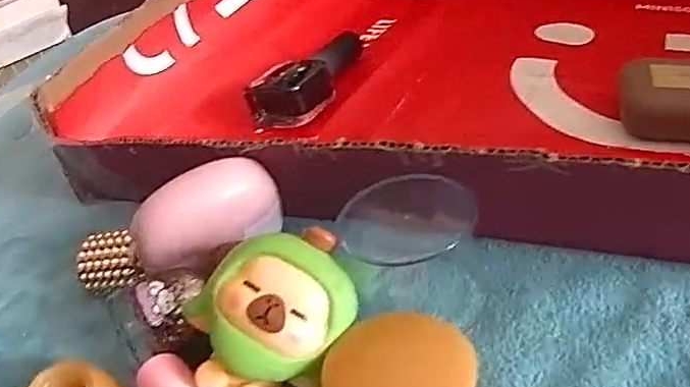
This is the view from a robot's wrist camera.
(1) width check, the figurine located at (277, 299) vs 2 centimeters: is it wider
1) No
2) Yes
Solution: 2
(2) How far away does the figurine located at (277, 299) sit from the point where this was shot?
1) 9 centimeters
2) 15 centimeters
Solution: 2
